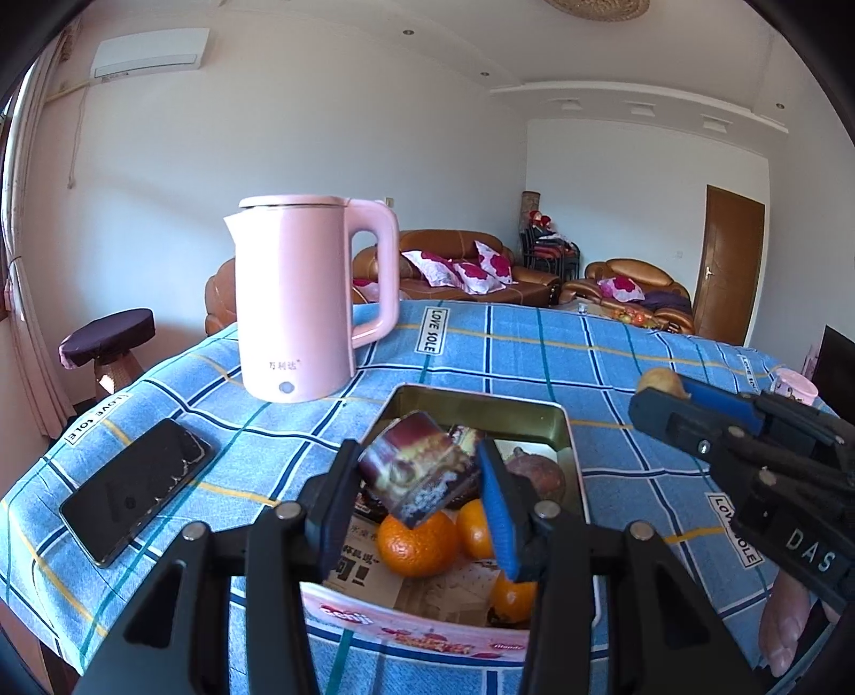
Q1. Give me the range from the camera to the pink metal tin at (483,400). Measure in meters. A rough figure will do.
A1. 0.28

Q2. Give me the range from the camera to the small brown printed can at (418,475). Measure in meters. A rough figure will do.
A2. 0.10

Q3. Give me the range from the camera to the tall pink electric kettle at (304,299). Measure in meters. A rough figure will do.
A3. 0.31

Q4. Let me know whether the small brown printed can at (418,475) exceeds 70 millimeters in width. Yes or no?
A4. no

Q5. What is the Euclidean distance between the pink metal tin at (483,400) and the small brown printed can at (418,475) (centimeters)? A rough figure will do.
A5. 19

